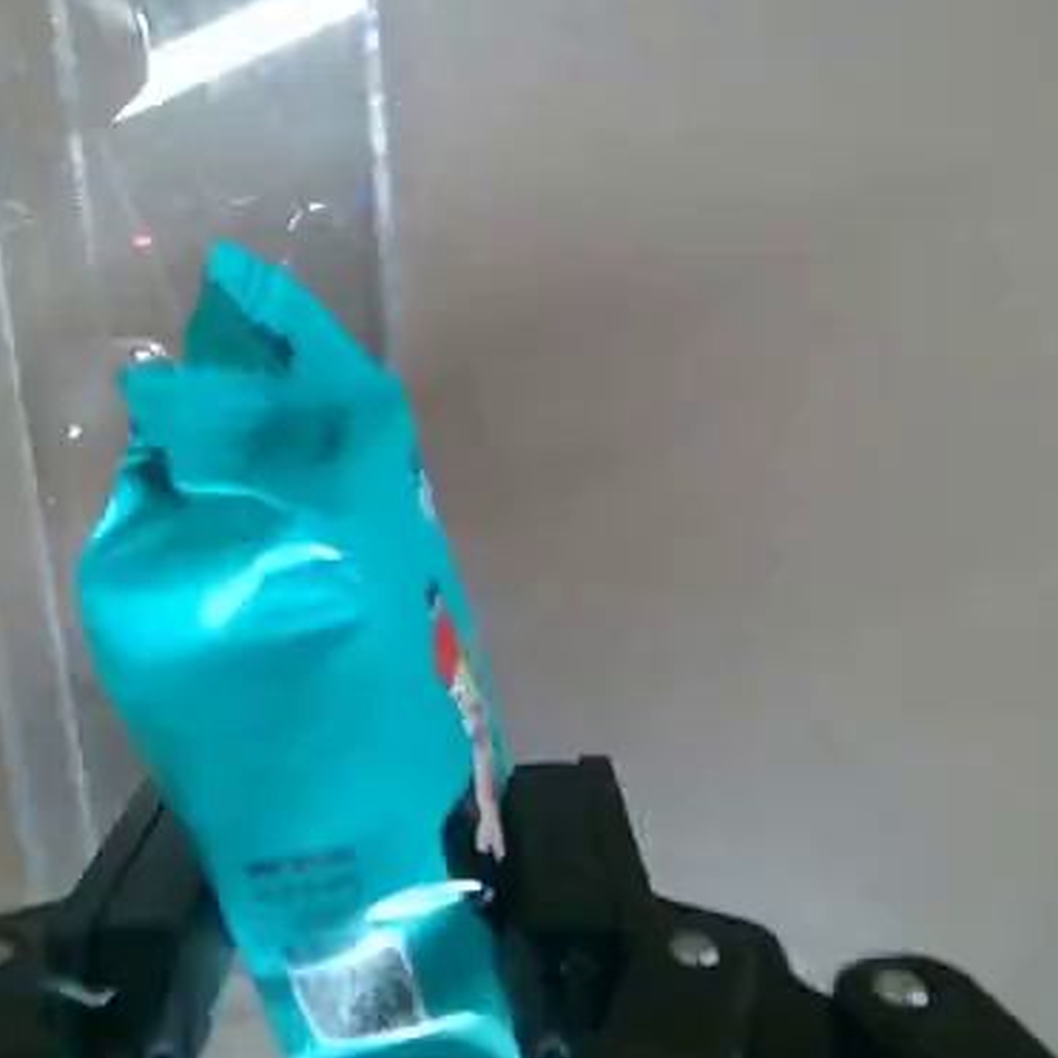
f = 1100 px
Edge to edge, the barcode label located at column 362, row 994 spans 1 cm.
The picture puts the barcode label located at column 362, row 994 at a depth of 11 cm.
